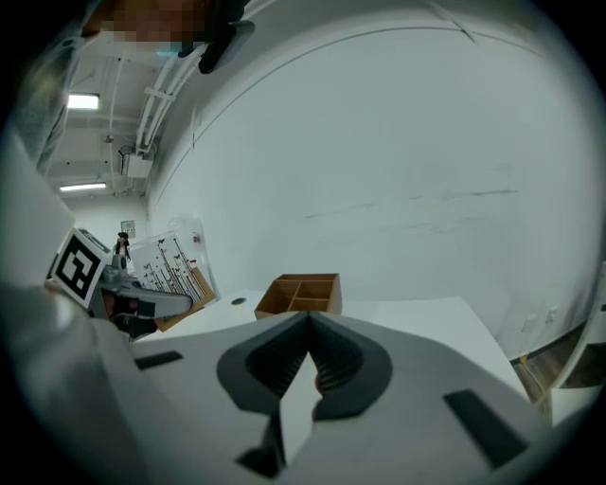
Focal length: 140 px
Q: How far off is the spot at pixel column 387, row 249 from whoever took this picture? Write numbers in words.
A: fifty-four centimetres
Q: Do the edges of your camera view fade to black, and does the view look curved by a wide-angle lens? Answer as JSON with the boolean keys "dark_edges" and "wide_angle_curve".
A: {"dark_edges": true, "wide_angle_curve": true}
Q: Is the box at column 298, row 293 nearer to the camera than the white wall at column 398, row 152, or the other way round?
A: the box
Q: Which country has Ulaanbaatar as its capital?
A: Mongolia
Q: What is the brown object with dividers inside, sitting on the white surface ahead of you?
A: an open box with compartments
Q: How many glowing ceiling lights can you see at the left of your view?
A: two
